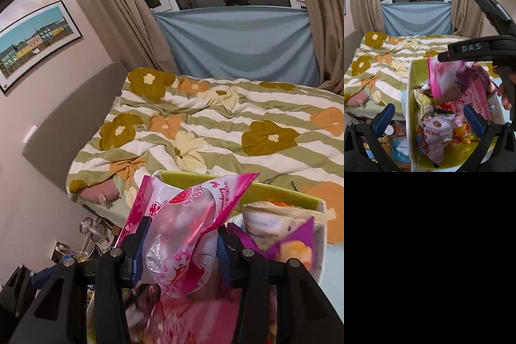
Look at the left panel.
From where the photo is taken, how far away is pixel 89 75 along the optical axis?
981 mm

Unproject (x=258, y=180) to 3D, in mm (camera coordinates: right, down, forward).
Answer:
(283, 23, 476)

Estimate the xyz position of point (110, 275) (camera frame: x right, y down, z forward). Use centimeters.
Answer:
(-2.7, 4.3, 5.5)

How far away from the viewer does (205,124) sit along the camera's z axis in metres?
0.76

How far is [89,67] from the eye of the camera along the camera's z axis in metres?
0.96

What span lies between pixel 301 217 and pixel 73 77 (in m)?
1.36

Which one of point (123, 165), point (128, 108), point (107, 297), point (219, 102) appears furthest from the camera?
point (128, 108)

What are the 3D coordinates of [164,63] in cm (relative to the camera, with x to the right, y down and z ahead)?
(-6.8, -84.7, 105.7)

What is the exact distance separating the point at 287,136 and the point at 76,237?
1.47 metres

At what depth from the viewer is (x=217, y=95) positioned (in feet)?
2.55

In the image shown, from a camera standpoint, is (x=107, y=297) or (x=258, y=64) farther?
(x=258, y=64)

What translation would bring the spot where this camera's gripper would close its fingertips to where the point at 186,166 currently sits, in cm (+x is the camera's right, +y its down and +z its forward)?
(4.9, -6.4, 50.6)

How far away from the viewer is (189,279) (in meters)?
0.09

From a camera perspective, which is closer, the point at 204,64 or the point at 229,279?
the point at 229,279

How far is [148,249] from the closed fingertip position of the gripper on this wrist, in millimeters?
47

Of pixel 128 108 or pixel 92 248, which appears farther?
pixel 92 248

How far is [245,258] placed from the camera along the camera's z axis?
6.2cm

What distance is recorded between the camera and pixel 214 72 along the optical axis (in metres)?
1.15

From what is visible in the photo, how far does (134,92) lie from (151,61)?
0.40 metres

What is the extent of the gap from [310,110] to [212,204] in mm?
873

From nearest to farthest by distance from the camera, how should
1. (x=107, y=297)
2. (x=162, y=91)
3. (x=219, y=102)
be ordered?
(x=107, y=297) < (x=219, y=102) < (x=162, y=91)

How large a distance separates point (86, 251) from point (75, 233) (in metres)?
0.18

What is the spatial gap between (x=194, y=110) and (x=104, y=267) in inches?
34.40

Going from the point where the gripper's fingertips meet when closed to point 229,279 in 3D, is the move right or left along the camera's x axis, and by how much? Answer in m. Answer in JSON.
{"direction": "right", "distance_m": 0.017}

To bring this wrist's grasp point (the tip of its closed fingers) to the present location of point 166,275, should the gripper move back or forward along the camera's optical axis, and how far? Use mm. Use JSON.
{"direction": "back", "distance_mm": 48}

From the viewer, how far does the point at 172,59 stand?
1057 millimetres

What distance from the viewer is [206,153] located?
615mm
